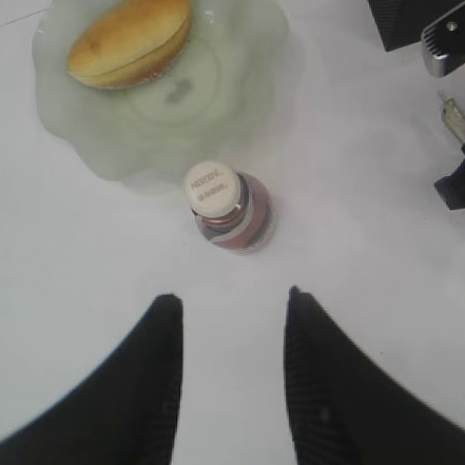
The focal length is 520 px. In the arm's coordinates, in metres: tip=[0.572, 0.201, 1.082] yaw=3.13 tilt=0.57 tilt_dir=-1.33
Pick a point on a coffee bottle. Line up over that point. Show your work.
Coffee bottle: pixel (229, 207)
Going straight down, the gripper lands at: (287, 300)
Gap right in the image ≈ -0.026 m
Gap up in the image ≈ 0.056 m
Image right, in the arm's axes = (cos(yaw), sin(yaw)) = (cos(3.13), sin(3.13)) = (-1.000, 0.012)
Image up, in the arm's axes = (-sin(yaw), cos(yaw)) = (-0.012, -1.000)
Move = gap right × image right + gap up × image up = -0.026 × (-1.000, 0.012) + 0.056 × (-0.012, -1.000) = (0.025, -0.056) m
Target = tip + move = (0.572, 0.201) + (0.025, -0.056) = (0.597, 0.145) m
Distance to move = √(0.025² + (-0.056)²) = 0.061 m
Lined up before moving (within 0.02 m)? 0.061 ≥ 0.02, so no
